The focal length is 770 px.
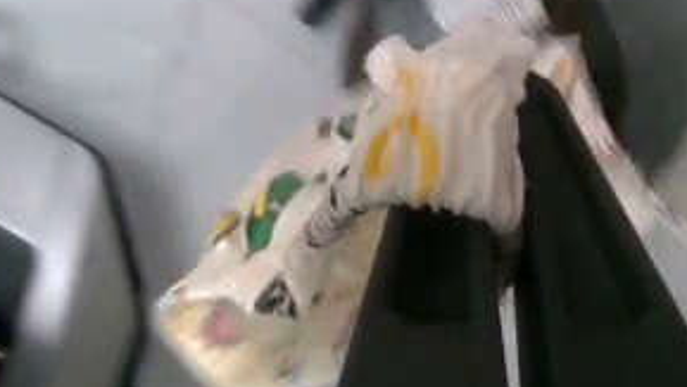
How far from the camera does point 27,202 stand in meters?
0.652

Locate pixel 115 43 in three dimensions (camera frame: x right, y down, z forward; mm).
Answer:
(-275, -184, 950)

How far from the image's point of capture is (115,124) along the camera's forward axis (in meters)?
0.935

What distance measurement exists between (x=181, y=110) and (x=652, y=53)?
0.571 m

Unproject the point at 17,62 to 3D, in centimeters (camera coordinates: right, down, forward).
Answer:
(-37.6, -15.5, 92.1)

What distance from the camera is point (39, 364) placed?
0.645m

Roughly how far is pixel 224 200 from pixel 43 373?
1.132 feet

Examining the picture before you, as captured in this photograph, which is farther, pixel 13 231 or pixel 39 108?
pixel 39 108

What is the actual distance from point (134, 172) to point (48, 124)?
0.862 feet

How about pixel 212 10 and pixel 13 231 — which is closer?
pixel 13 231

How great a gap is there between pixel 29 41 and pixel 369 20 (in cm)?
40.0

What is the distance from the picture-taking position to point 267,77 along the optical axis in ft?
3.218

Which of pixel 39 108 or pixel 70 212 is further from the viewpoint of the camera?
pixel 39 108

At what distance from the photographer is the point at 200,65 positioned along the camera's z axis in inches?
38.11

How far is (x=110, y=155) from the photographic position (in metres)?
0.929

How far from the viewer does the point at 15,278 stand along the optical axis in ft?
2.126

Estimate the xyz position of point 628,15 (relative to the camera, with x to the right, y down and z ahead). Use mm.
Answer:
(347, -216, 889)

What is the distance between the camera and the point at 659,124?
812mm

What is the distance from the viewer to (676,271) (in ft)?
3.499

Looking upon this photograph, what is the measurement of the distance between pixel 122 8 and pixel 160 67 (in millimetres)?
88

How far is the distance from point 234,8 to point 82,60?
0.637ft
